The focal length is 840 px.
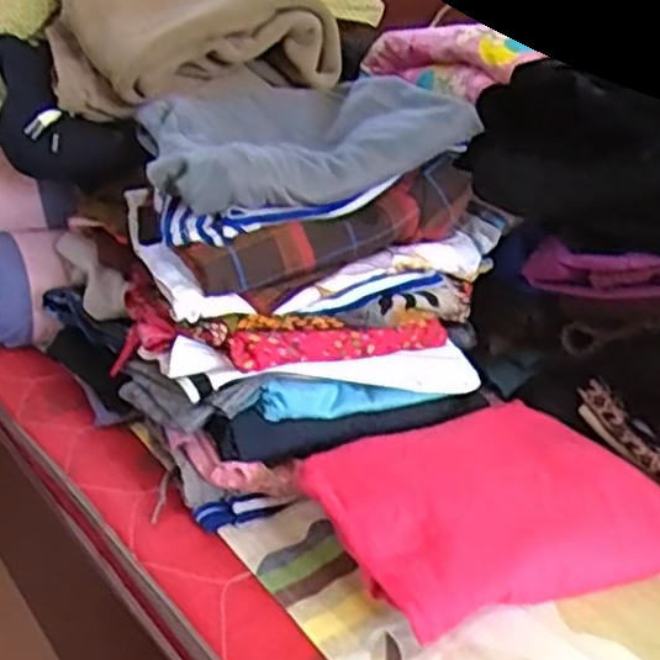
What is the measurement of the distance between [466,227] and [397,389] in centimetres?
16.4

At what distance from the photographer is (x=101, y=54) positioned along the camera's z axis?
2.788ft

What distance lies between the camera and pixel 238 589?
0.617m

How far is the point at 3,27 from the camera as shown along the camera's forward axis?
90.9 cm

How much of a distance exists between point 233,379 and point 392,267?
17.1cm

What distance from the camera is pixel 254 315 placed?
0.683m

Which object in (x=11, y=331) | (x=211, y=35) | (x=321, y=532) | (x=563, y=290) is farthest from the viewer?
(x=11, y=331)

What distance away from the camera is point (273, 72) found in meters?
0.942

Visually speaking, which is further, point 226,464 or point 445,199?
point 445,199

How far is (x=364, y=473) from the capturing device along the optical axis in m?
0.620

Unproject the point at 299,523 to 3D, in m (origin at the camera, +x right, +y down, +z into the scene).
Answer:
(-0.025, 0.155, 0.679)

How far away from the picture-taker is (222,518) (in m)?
0.687

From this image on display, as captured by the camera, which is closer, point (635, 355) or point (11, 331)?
point (635, 355)

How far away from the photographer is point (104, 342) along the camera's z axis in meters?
0.903

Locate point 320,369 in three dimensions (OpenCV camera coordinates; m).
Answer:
(-0.008, 0.033, 0.700)

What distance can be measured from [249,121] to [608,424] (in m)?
0.421

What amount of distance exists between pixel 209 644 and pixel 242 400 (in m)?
0.185

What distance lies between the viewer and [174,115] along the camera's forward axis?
29.80 inches

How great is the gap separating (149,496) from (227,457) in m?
0.108

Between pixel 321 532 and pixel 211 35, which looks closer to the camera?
pixel 321 532

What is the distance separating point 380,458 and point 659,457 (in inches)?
9.49

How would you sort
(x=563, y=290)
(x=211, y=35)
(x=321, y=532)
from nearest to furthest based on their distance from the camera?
1. (x=321, y=532)
2. (x=563, y=290)
3. (x=211, y=35)

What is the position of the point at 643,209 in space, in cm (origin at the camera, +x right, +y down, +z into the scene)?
(23.7, -9.2, 65.1)
